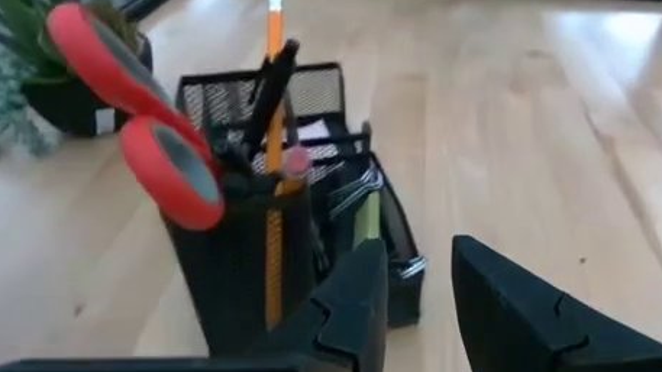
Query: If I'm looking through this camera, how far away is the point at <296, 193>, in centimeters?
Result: ~17.7 centimeters.
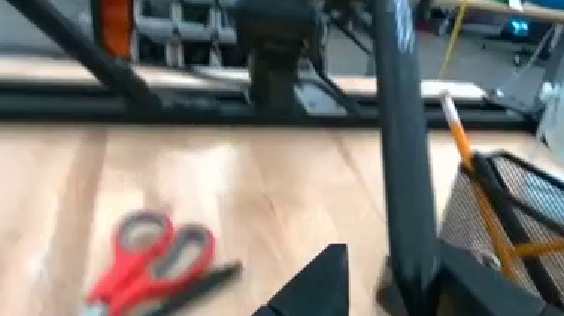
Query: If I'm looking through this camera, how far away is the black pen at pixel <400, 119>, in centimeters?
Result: ~9.7 centimeters.
